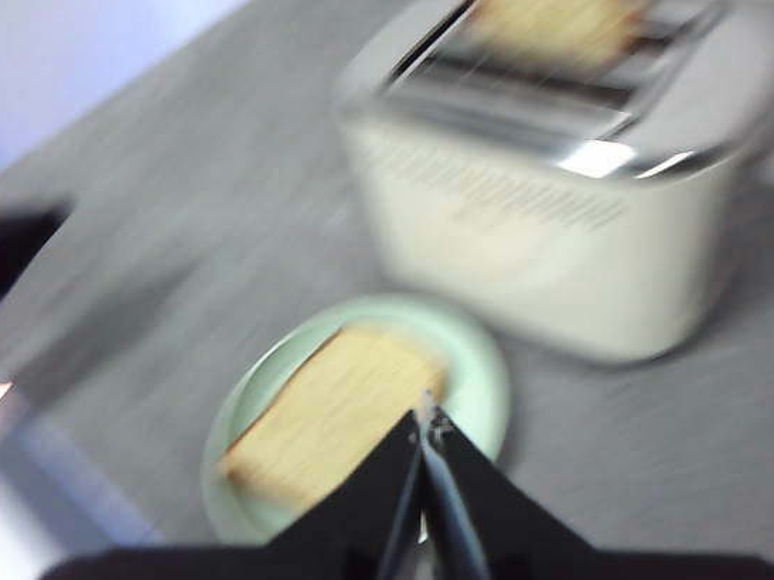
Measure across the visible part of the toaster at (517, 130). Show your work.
Physical size ~ 24.6 cm
Endpoints: (343, 76), (730, 196)
Size in the image = sqrt((730 - 343)**2 + (196 - 76)**2) = 405 px
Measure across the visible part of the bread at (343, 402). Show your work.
Physical size ~ 15.7 cm
Endpoints: (243, 487), (415, 343)
Size in the image = sqrt((415 - 243)**2 + (487 - 343)**2) = 224 px
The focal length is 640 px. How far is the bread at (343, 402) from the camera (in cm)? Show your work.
Distance = focal length * physical size / size in the image = 640 * 15.7 / 224 = 44.9 cm
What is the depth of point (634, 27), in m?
0.393
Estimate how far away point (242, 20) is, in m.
0.926
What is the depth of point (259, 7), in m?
0.940
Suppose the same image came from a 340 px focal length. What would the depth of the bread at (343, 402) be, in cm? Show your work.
Distance = focal length * physical size / size in the image = 340 * 15.7 / 224 = 23.8 cm
